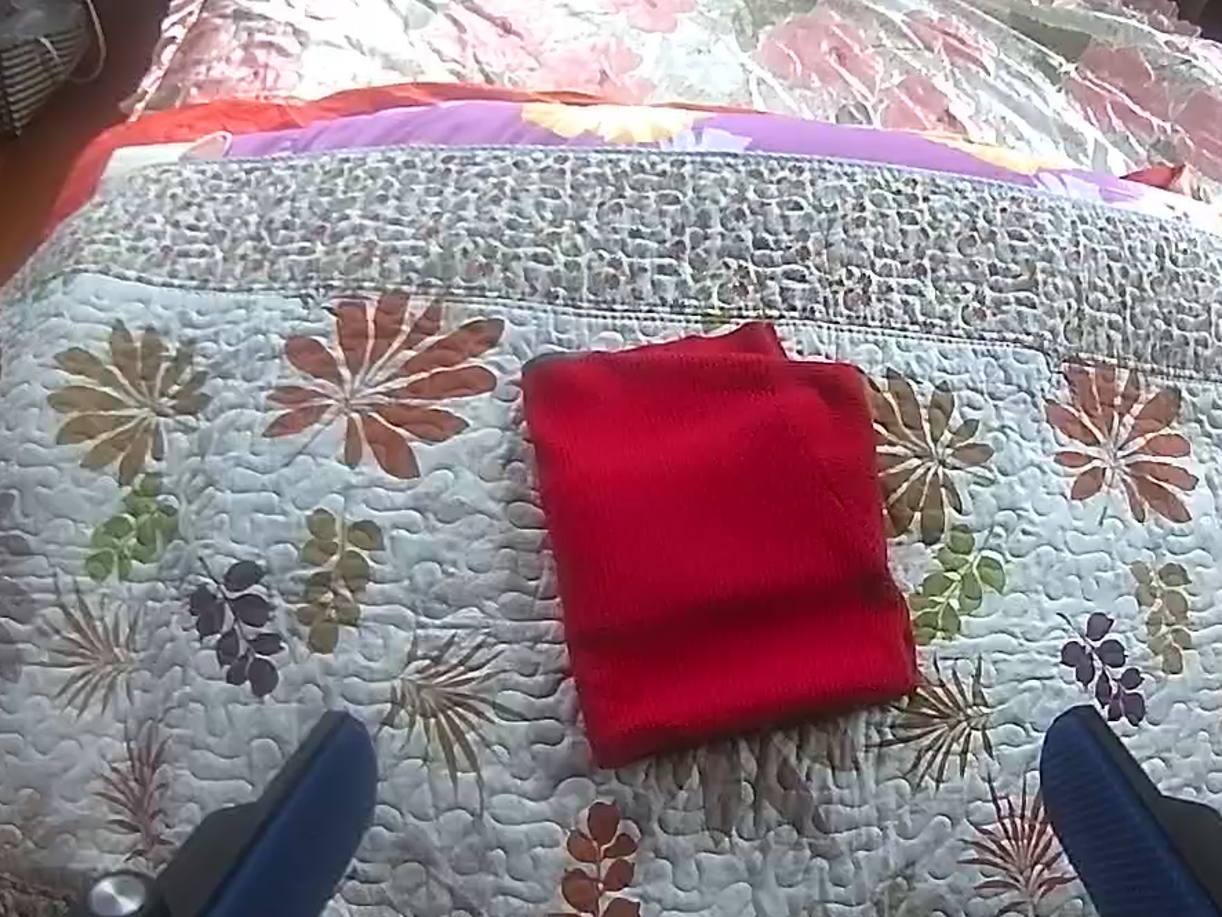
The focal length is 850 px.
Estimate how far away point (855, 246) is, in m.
0.666
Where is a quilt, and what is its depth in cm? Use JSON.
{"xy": [185, 641], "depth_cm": 47.4}
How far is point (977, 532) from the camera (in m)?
0.599
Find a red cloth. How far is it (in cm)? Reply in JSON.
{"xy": [716, 538], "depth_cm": 54.2}
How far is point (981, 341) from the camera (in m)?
0.660
